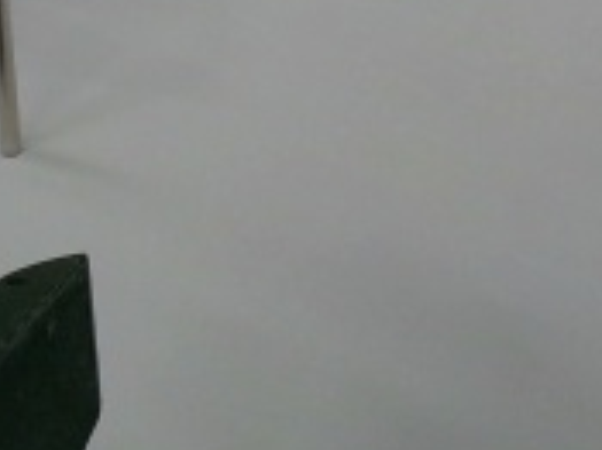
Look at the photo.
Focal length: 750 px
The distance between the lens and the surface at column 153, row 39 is 27.4 centimeters.
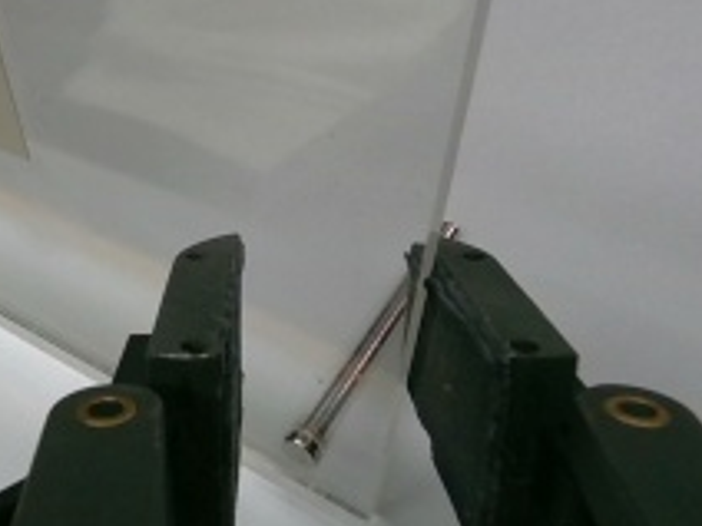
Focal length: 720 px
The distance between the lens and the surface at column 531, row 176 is 18.2 centimeters.
